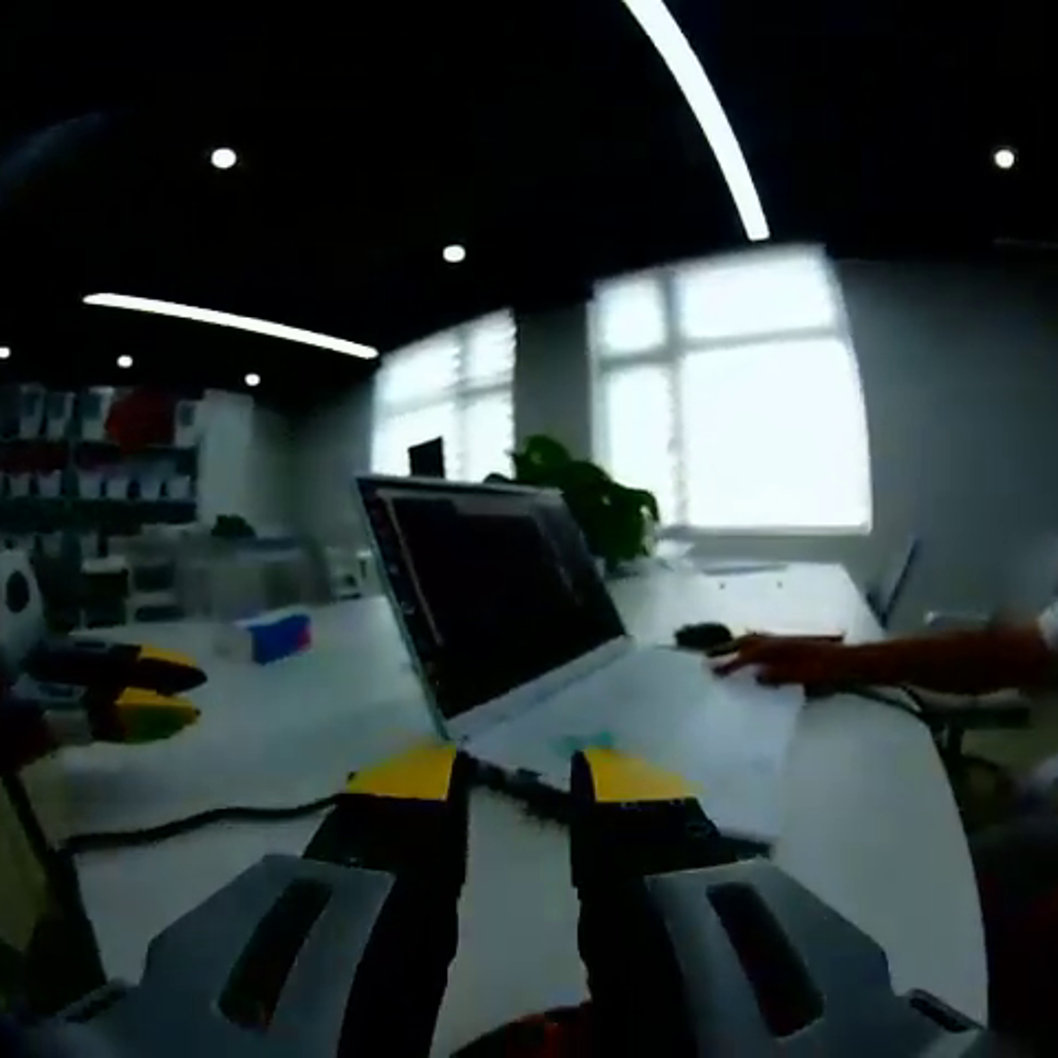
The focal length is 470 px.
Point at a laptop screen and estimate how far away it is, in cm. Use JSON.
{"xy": [488, 596], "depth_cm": 44.8}
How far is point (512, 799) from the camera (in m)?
0.29
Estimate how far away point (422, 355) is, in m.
4.08
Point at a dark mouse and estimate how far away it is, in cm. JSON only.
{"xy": [697, 638], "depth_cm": 67.3}
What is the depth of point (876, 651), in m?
0.41
